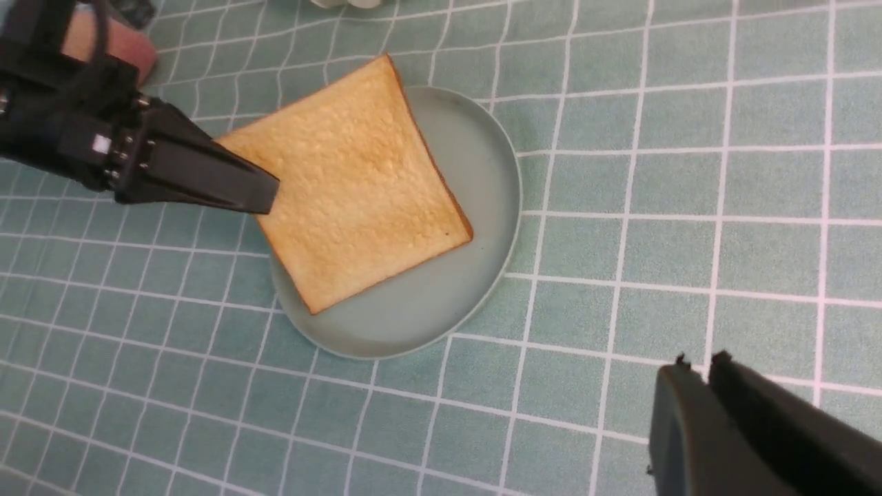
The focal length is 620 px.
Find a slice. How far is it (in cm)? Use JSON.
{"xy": [366, 218], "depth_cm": 38.0}
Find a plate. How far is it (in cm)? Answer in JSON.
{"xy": [400, 315], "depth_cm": 39.7}
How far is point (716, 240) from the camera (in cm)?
33.2
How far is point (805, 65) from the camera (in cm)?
33.8
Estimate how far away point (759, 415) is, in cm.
9.0
